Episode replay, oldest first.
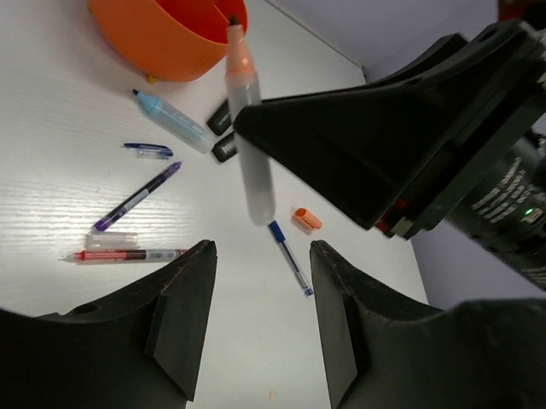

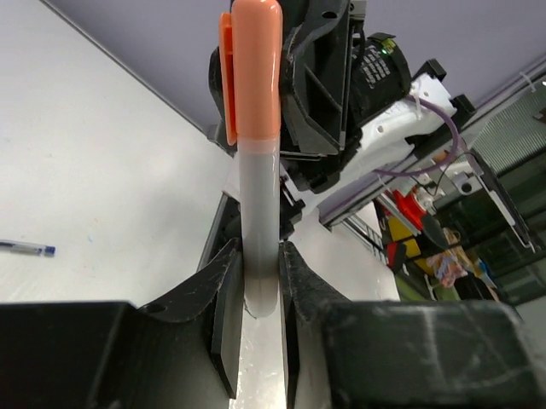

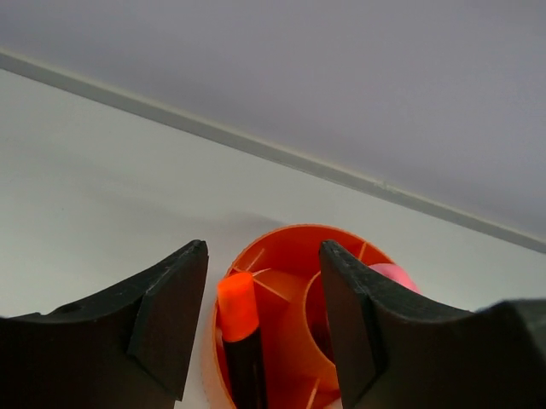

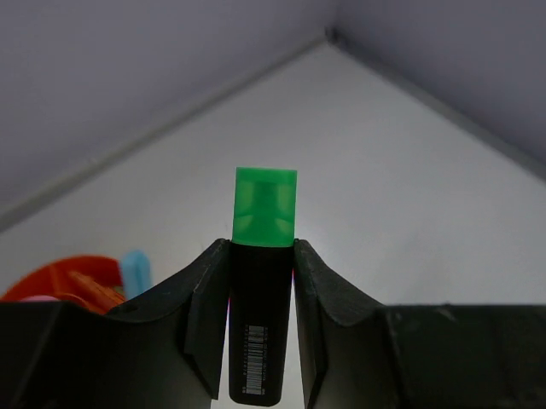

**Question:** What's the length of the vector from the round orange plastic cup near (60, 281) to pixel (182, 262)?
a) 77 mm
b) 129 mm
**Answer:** b

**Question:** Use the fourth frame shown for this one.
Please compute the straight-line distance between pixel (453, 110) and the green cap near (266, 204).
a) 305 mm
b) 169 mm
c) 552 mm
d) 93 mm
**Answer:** c

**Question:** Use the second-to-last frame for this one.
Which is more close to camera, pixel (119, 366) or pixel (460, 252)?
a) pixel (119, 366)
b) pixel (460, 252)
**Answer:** a

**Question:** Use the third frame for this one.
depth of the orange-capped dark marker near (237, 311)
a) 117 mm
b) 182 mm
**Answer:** b

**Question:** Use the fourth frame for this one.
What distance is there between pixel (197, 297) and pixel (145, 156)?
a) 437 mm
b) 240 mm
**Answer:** a

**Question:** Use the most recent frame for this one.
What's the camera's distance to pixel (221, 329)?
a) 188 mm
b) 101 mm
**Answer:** b

